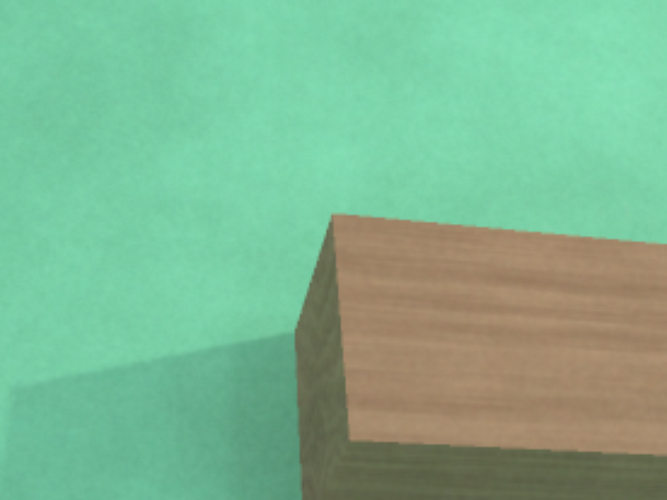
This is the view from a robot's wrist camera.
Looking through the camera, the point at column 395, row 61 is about 0.234 metres away.
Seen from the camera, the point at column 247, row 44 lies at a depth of 0.226 metres.
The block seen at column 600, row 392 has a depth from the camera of 0.139 metres.
